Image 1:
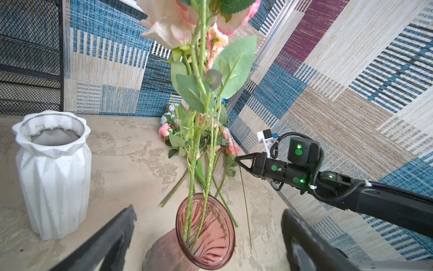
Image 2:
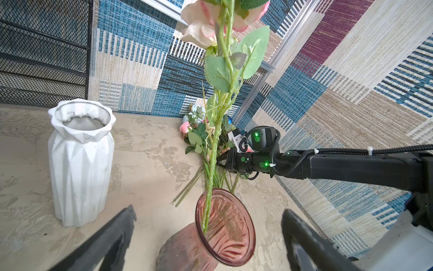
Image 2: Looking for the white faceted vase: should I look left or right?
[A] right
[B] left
B

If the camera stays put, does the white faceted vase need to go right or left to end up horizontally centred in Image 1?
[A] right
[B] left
A

